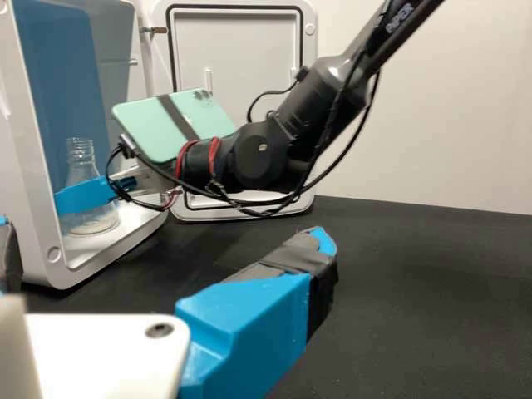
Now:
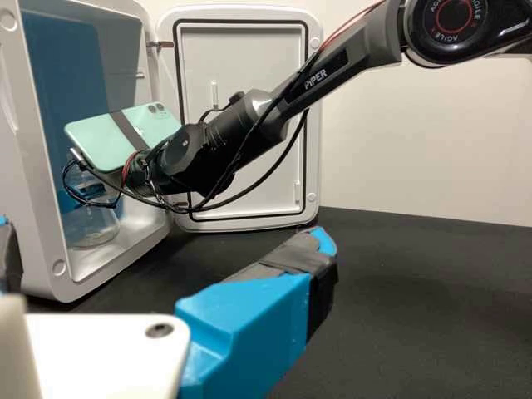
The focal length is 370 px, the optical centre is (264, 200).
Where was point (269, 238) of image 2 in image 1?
[264, 227]
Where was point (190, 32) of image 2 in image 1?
[184, 18]
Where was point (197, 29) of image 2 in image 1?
[190, 14]
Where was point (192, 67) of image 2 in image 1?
[186, 54]
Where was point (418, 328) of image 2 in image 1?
[411, 312]
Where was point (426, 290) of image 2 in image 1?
[420, 275]
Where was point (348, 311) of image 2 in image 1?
[343, 295]
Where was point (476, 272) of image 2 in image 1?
[469, 257]
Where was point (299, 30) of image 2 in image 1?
[294, 16]
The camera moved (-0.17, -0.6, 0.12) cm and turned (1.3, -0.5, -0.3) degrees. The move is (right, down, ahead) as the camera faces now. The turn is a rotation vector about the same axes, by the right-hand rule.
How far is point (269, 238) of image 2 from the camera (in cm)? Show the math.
Match in image 1: (264, 227)
Lens distortion: small
With the camera's turn undone = (264, 227) rotated by (-1.3, 0.5, 0.3) degrees = (267, 235)
Parallax in y = 235 - 238 = -3 px, too small to triangulate
Depth by eye ≈ 65.4 cm
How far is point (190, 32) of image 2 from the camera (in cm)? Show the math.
Match in image 1: (184, 18)
Lens distortion: small
With the camera's turn undone = (184, 18) rotated by (-1.3, 0.5, 0.3) degrees = (189, 28)
Parallax in y = 28 - 32 = -4 px, too small to triangulate
Depth by eye ≈ 57.4 cm
